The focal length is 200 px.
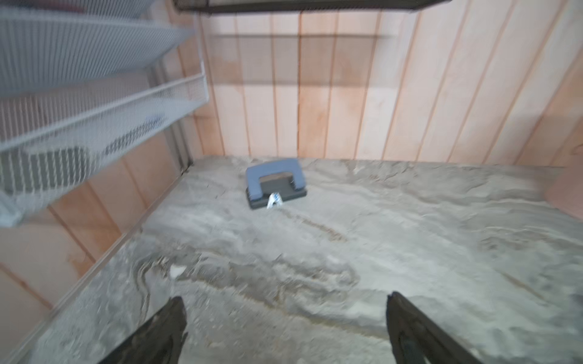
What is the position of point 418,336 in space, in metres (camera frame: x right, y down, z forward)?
(0.047, 0.051, 0.073)

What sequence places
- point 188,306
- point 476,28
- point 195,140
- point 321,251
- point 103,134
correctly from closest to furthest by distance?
1. point 103,134
2. point 188,306
3. point 321,251
4. point 476,28
5. point 195,140

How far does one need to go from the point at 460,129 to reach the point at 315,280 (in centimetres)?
43.9

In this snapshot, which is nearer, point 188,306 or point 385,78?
point 188,306

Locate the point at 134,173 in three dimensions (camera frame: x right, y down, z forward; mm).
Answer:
(-283, -22, 380)

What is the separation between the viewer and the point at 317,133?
462 millimetres

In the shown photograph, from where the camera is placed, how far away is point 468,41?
357mm

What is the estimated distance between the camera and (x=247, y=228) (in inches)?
12.11

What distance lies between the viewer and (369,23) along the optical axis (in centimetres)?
35.4

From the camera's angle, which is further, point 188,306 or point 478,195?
point 478,195

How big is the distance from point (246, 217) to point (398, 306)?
0.265 meters

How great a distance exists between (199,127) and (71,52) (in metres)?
0.278

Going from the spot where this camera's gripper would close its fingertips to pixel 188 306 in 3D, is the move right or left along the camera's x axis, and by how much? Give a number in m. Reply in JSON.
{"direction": "left", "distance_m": 0.107}

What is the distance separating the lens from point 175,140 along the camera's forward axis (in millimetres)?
468

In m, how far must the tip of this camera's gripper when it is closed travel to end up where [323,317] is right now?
0.144

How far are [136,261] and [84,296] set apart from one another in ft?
0.181

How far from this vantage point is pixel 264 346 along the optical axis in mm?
192

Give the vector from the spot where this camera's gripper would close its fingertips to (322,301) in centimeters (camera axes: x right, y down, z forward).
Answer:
(3.9, 6.8, 12.8)

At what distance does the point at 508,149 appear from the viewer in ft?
1.435

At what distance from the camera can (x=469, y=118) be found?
416 millimetres

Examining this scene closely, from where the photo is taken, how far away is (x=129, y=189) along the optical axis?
0.371 metres

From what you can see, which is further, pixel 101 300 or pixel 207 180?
pixel 207 180

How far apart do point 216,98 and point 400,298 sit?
0.464 metres

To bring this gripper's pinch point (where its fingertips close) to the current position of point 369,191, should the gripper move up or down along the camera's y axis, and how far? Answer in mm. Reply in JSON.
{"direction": "up", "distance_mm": 41}

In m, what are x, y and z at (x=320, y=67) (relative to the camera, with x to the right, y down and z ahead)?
(0.067, -0.214, 0.396)

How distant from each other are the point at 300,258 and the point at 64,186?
24.1 centimetres

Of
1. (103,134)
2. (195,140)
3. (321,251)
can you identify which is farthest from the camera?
(195,140)
